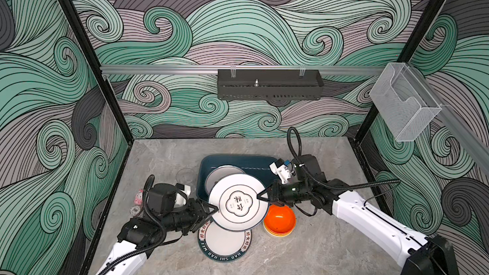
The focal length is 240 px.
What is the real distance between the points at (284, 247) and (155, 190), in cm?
54.6
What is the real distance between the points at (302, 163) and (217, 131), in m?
0.70
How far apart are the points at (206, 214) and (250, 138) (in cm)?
68.4
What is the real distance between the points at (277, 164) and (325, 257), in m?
0.39
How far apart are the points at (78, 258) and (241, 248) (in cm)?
58.9
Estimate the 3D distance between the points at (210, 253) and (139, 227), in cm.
38.2
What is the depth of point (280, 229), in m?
0.86
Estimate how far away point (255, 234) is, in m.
0.92
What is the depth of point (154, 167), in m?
1.13
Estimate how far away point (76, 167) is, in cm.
87.0
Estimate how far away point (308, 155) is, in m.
0.67
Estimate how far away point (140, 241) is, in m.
0.51
